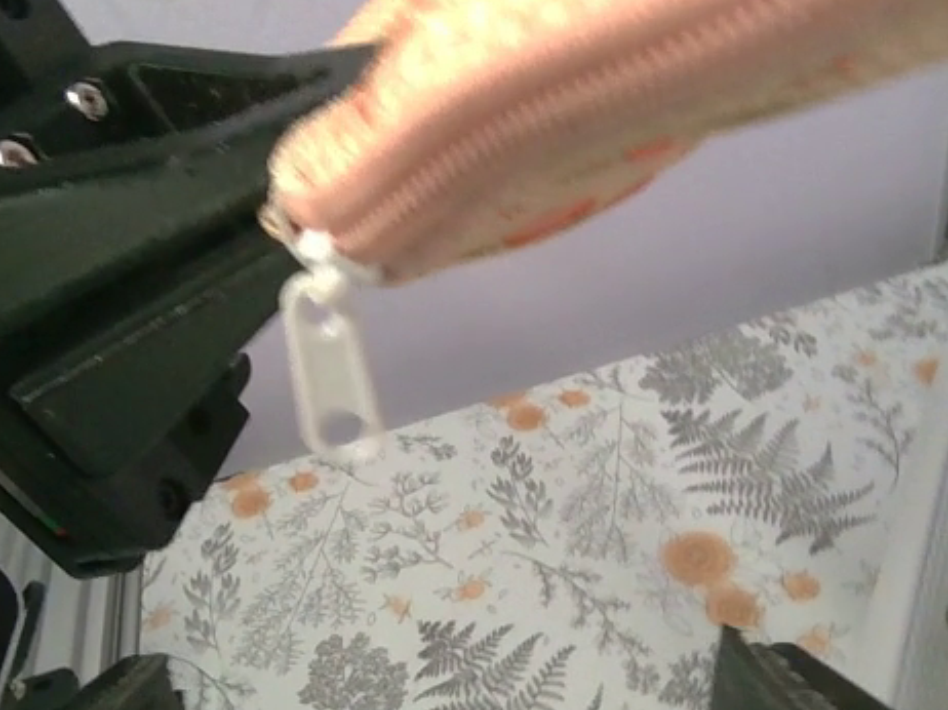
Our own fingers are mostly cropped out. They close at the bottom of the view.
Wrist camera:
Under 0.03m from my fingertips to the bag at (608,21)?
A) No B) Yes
A
